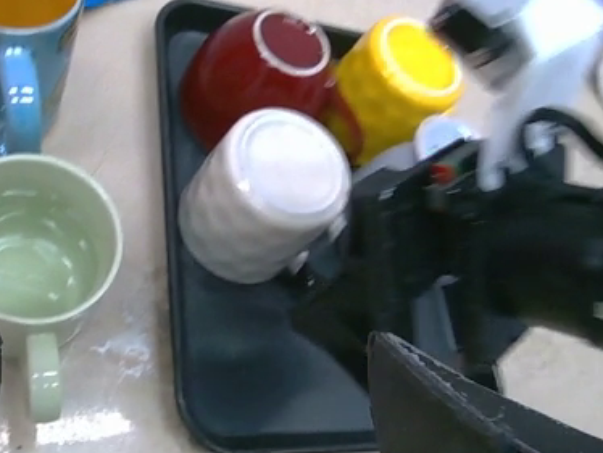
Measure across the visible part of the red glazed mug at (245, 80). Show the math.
True size ≈ 10.7 cm
Endpoints: (184, 77), (334, 85)
Size in the image = √((334 - 184)² + (85 - 77)²) = 150 px
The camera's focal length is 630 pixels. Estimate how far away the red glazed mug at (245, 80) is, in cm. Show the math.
Depth = focal length × true size / size in the image = 630 × 10.7 / 150 = 44.9 cm
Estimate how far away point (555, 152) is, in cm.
25.0
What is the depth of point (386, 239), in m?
0.23
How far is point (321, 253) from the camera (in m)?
0.44
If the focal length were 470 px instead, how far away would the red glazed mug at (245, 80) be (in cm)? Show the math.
Depth = focal length × true size / size in the image = 470 × 10.7 / 150 = 33.5 cm
